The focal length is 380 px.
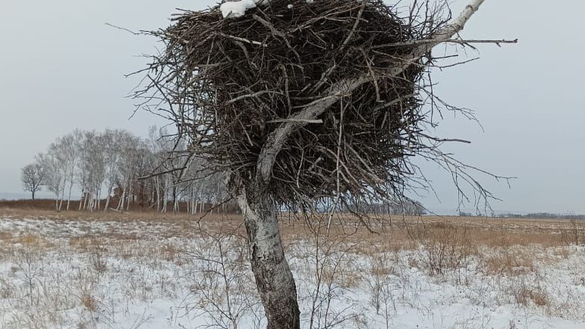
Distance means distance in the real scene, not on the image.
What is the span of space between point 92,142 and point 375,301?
164 ft

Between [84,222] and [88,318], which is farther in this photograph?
[84,222]

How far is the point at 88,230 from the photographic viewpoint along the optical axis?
19505 millimetres

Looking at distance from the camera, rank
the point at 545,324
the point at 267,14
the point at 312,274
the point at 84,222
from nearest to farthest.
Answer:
the point at 267,14 → the point at 545,324 → the point at 312,274 → the point at 84,222

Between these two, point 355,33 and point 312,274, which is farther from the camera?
point 312,274

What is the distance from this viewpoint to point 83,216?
3238 cm

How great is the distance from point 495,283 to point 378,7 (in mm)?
7745

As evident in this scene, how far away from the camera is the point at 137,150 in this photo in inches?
1586

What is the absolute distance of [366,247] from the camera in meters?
13.8

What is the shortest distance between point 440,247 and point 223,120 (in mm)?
9838

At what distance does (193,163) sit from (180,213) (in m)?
43.9

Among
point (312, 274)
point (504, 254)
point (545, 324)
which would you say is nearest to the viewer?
point (545, 324)

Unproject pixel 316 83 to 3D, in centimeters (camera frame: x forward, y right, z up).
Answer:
(240, 15, 50)

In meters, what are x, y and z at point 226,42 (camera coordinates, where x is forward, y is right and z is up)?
(2.37, -0.40, 0.73)

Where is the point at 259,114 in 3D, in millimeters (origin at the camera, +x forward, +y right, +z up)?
(2426, -206, 312)

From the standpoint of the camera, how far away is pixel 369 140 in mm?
2605

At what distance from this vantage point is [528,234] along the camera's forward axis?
1992 centimetres

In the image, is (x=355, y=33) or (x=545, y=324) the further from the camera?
(x=545, y=324)

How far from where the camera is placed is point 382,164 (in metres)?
2.74

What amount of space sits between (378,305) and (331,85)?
4.44 metres

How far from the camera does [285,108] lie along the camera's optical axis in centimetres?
249

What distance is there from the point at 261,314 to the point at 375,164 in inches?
152

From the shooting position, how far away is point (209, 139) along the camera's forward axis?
8.34ft
